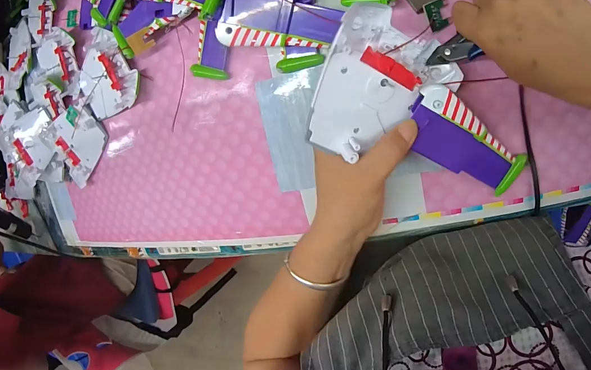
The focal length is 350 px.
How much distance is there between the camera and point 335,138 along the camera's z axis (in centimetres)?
24.7

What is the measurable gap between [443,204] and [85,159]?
0.46 m

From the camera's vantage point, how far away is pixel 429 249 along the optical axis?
0.28 meters

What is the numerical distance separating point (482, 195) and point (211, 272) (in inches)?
37.53

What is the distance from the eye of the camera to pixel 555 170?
0.813ft

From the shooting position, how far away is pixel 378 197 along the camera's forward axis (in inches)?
9.75

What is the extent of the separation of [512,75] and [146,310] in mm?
986

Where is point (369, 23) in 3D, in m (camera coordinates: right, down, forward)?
(0.049, -0.111, 0.217)

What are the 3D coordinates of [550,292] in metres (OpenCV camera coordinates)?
(0.179, 0.085, 0.192)

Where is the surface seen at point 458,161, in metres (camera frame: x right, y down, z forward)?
(0.130, -0.017, 0.256)

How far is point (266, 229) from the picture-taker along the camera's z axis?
370 mm

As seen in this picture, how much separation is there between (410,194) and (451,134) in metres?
0.08

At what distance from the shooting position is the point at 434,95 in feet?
0.75

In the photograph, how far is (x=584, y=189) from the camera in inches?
9.44

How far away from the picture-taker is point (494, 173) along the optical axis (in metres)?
0.26

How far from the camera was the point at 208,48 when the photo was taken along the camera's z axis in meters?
0.32

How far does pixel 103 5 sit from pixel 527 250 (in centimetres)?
49.3
